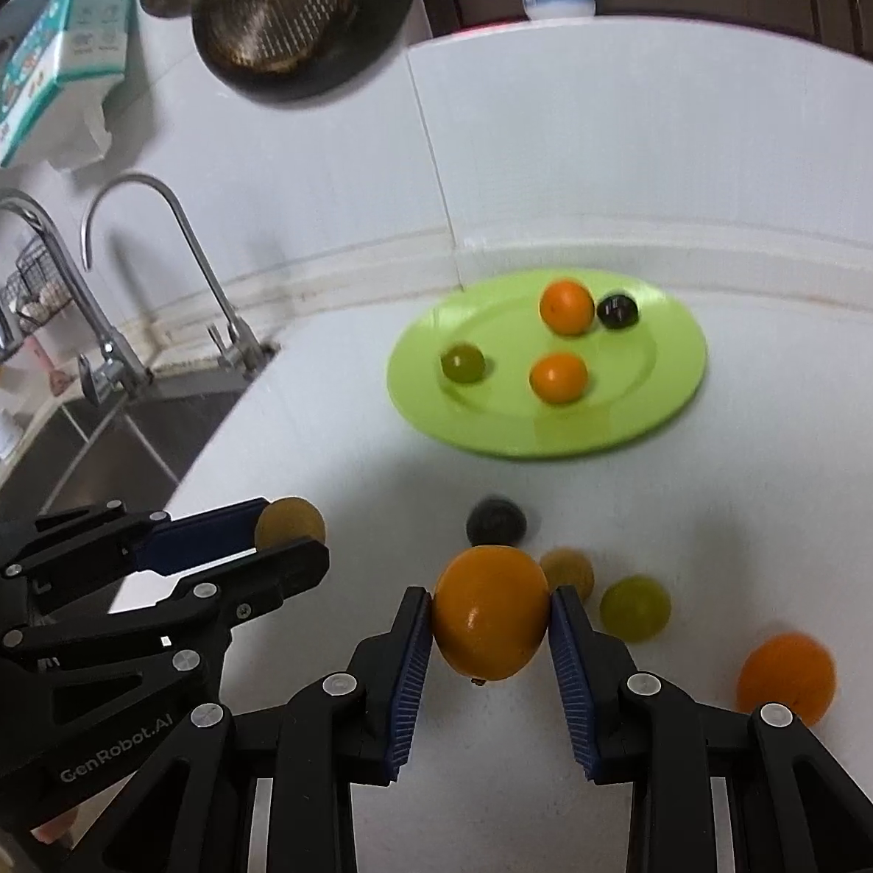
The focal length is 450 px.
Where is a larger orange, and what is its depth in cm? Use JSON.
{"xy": [489, 616], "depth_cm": 10.7}
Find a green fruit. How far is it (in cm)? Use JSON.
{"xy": [637, 606], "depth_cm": 16.3}
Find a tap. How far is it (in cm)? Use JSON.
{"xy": [244, 347], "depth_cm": 40.0}
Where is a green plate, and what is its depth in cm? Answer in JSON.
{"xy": [649, 367], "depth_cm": 27.2}
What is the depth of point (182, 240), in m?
0.41
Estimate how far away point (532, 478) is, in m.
0.24
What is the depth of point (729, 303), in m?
0.33
